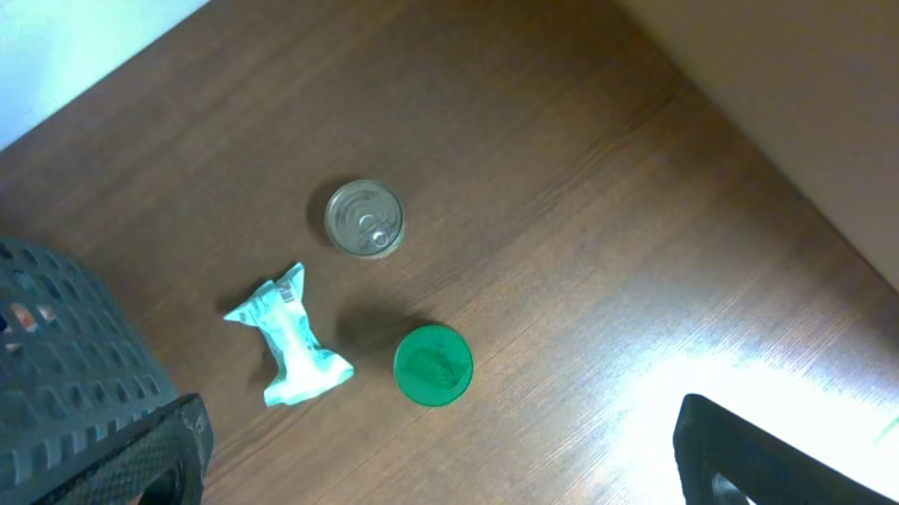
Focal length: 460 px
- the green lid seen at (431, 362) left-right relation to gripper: Left
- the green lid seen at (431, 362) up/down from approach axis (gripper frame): 16.6 cm down
